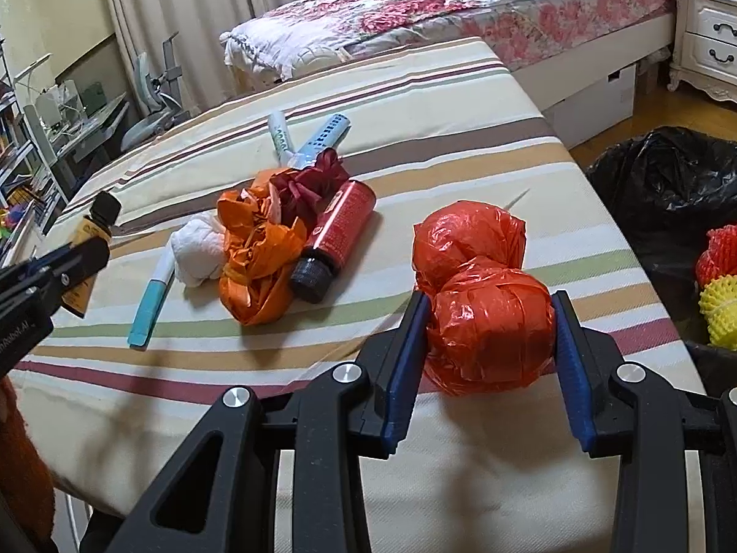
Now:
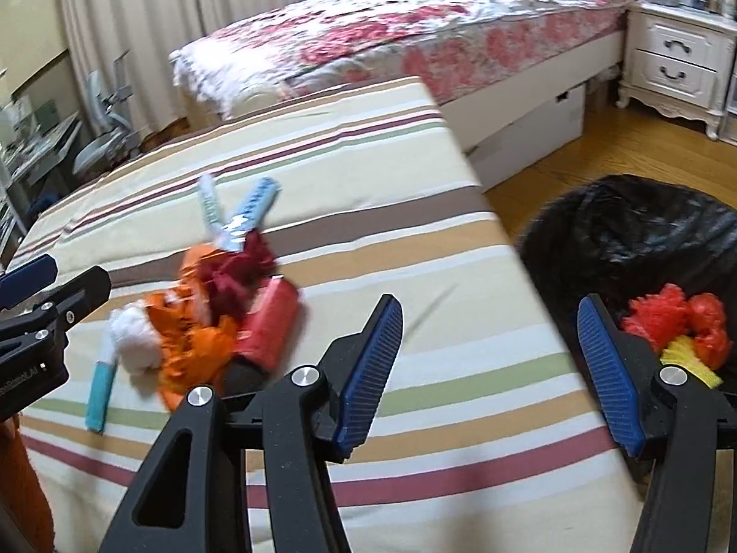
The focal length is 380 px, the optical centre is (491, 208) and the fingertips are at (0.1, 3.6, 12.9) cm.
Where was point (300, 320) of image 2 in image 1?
[373, 224]
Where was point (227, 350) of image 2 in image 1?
[297, 247]
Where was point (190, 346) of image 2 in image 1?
[261, 237]
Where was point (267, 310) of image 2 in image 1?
[343, 208]
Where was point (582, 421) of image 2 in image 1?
[648, 311]
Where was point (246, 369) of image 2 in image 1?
[316, 263]
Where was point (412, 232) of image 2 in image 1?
[485, 152]
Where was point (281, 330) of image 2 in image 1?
[354, 230]
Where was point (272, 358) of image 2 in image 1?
[343, 256]
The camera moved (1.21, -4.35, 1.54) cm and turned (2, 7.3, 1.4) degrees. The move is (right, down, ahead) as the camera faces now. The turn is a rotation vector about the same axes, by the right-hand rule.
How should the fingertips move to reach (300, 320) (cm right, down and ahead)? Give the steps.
In image 1: (373, 224)
Lens distortion: too large to triangulate
Estimated depth ≈ 18.4 cm
Right of the camera ≈ -10.5 cm
Down from the camera ≈ 6.2 cm
Offset = (right, down, depth) - fingertips = (-10.5, 6.2, 18.4) - (0.1, 3.6, 12.9) = (-10.6, 2.6, 5.5) cm
Between the fingers? no
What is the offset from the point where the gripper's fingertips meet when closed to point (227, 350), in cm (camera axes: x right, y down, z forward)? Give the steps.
In image 1: (297, 247)
Lens distortion: too large to triangulate
Estimated depth ≈ 14.6 cm
Right of the camera ≈ -13.2 cm
Down from the camera ≈ 7.1 cm
Offset = (right, down, depth) - fingertips = (-13.2, 7.1, 14.6) - (0.1, 3.6, 12.9) = (-13.3, 3.5, 1.7) cm
Between the fingers? no
